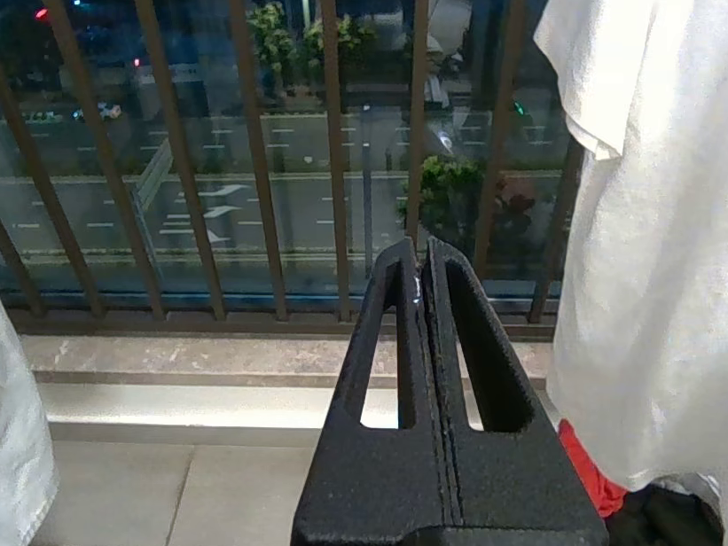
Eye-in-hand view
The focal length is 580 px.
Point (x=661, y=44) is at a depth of 415 millimetres.
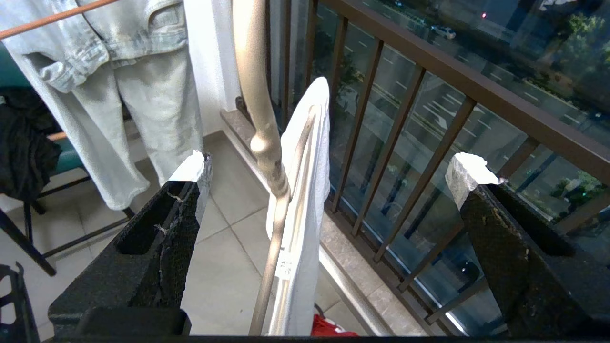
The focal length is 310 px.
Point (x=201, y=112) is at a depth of 1622 millimetres.
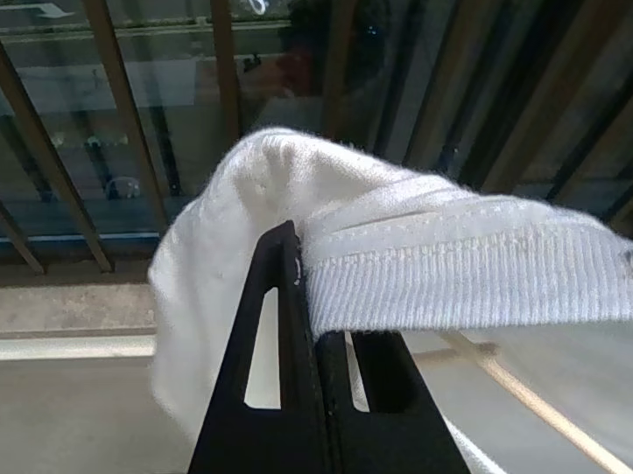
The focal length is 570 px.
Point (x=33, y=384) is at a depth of 1141 millimetres.
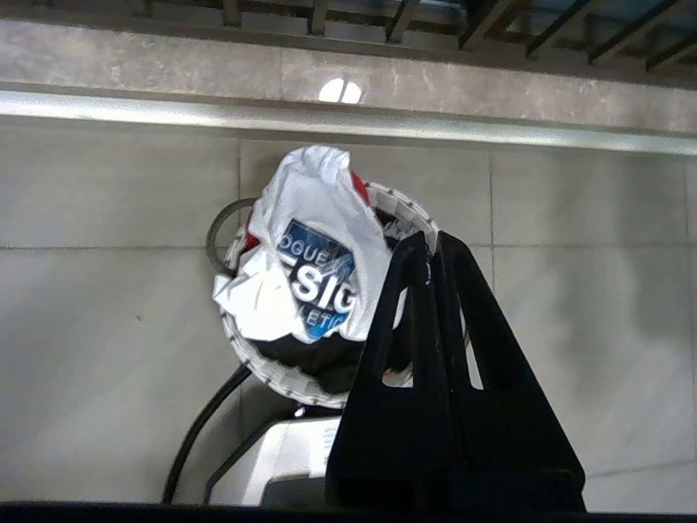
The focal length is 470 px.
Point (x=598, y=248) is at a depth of 1124 millimetres.
